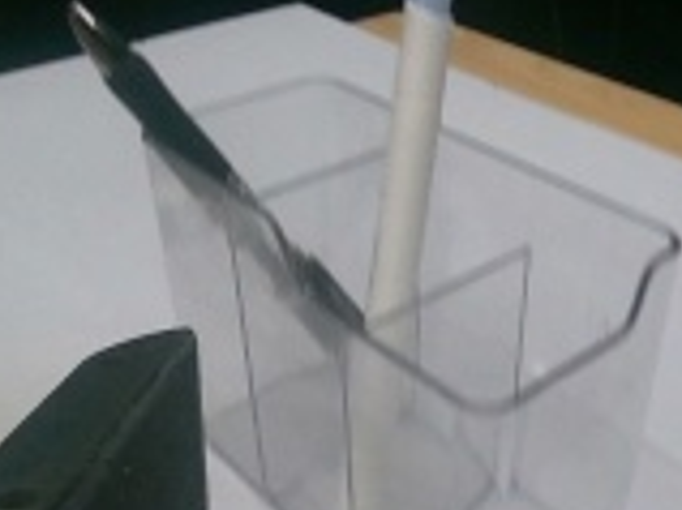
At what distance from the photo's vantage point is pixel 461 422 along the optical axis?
0.173m

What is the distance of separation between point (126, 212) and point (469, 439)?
28.3 centimetres

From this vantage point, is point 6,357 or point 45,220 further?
point 45,220

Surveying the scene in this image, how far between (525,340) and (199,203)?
0.089 m

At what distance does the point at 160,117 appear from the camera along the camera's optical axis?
9.37 inches

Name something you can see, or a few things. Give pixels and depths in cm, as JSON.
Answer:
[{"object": "holder", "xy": [422, 383], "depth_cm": 17.7}]

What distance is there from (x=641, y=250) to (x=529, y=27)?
1.489 metres

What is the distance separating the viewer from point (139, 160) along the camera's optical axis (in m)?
0.471

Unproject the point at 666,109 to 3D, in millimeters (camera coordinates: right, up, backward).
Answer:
(199, 88, -564)

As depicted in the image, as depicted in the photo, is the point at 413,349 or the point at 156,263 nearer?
the point at 413,349

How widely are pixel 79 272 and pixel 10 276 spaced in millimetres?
27

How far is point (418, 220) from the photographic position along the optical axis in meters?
0.237

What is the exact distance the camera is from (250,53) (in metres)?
0.606

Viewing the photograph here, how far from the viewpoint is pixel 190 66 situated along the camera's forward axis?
58.5 cm

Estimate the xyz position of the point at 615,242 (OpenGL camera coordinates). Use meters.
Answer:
(0.062, 0.003, -0.207)

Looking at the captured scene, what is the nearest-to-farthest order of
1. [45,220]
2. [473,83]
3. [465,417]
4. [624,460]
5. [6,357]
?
[465,417], [624,460], [6,357], [45,220], [473,83]

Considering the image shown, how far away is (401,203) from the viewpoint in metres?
0.236

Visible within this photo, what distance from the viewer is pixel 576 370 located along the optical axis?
0.180m
